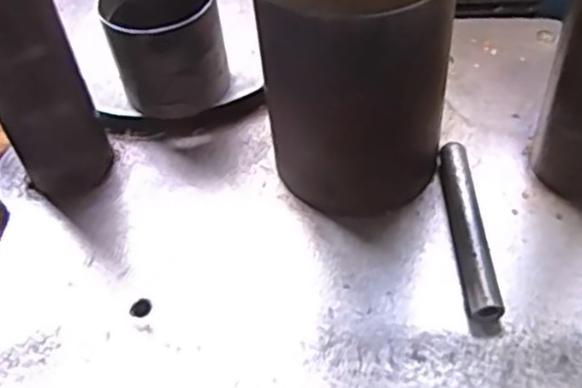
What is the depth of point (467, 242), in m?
0.476
